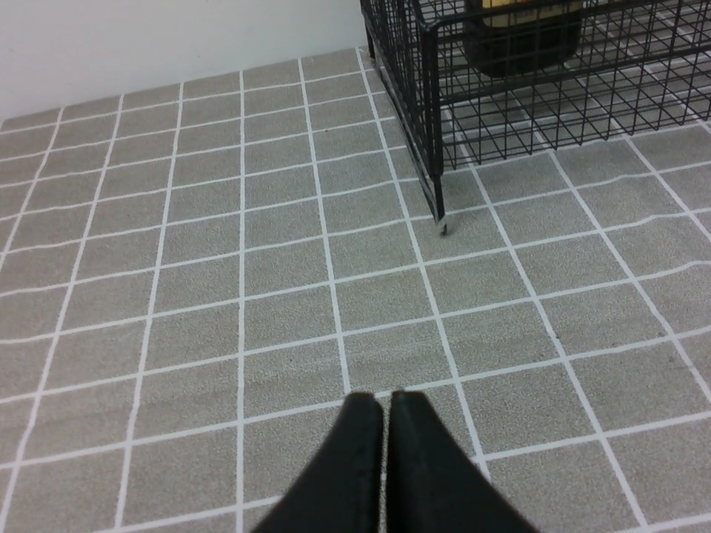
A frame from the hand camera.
depth at the point at (218, 31) = 53.8 centimeters
measured depth of the point at (465, 410) = 28.6 centimeters
the point at (446, 346) z distance from camera = 31.4 centimeters
range the point at (391, 354) to the point at (218, 31) = 34.3 centimeters
